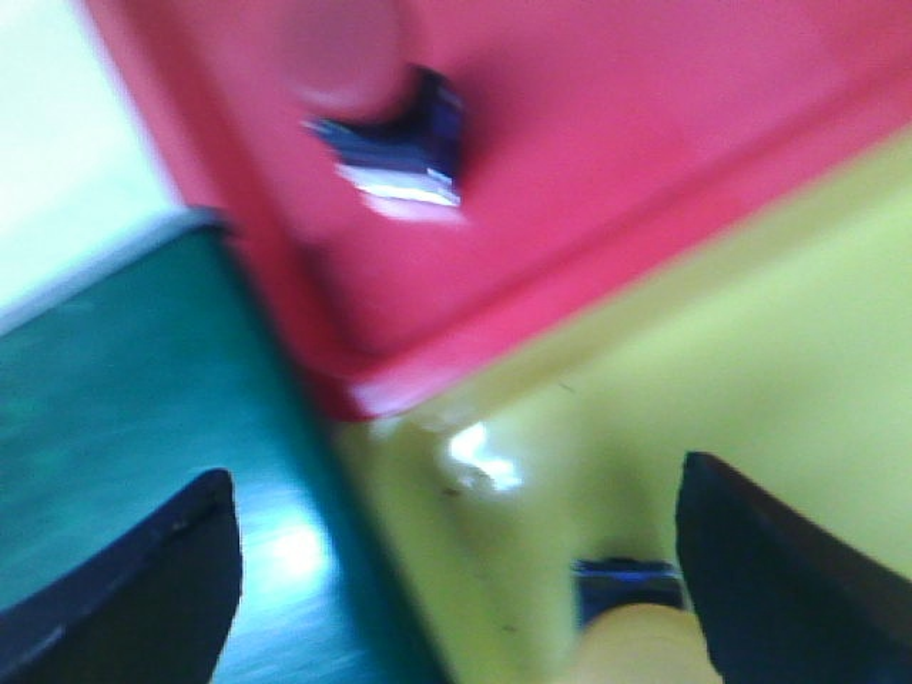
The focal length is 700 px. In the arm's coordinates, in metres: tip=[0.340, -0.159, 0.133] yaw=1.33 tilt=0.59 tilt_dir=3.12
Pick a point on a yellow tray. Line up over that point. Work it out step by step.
Yellow tray: at (761, 352)
Where the gripper would land: (520, 498)
Offset right in the picture ≈ 0.079 m
Offset up in the picture ≈ 0.044 m
Picture right, in the arm's axes = (cos(yaw), sin(yaw)) = (cos(1.33), sin(1.33)) = (0.238, 0.971)
Picture up, in the arm's axes = (-sin(yaw), cos(yaw)) = (-0.971, 0.238)
Move = offset right × picture right + offset up × picture up = 0.079 × (0.238, 0.971) + 0.044 × (-0.971, 0.238) = (-0.024, 0.087) m
New position = tip + move = (0.340, -0.159) + (-0.024, 0.087) = (0.316, -0.072) m
Distance to move = √((-0.024)² + 0.087²) = 0.090 m
Already lined up (within 0.02 m)? 0.090 ≥ 0.02, so no
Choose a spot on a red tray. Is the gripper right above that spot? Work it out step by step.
Red tray: at (634, 127)
Where the gripper would land: (520, 498)
Offset right in the picture ≈ 0.045 m
Offset up in the picture ≈ 0.123 m
Picture right, in the arm's axes = (cos(yaw), sin(yaw)) = (cos(1.33), sin(1.33)) = (0.238, 0.971)
Picture up, in the arm's axes = (-sin(yaw), cos(yaw)) = (-0.971, 0.238)
Move = offset right × picture right + offset up × picture up = 0.045 × (0.238, 0.971) + 0.123 × (-0.971, 0.238) = (-0.109, 0.073) m
New position = tip + move = (0.340, -0.159) + (-0.109, 0.073) = (0.231, -0.086) m
Distance to move = √((-0.109)² + 0.073²) = 0.131 m
Lined up (within 0.02 m)? 0.131 ≥ 0.02, so no
